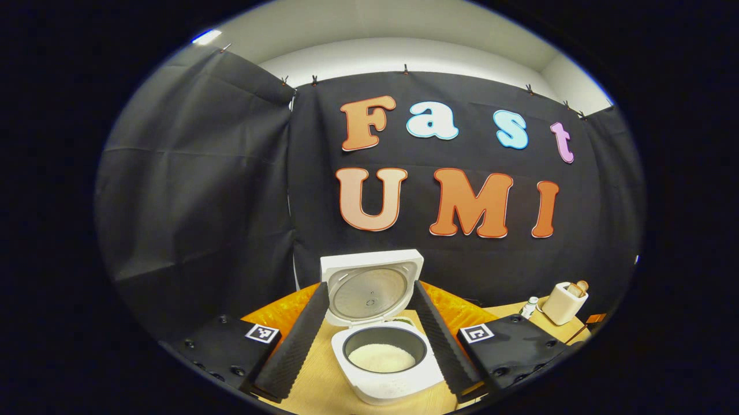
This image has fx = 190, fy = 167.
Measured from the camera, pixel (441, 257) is 71.6 cm away.
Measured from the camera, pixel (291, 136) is 88.8 cm away.
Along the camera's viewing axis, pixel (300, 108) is 87.2 cm out.
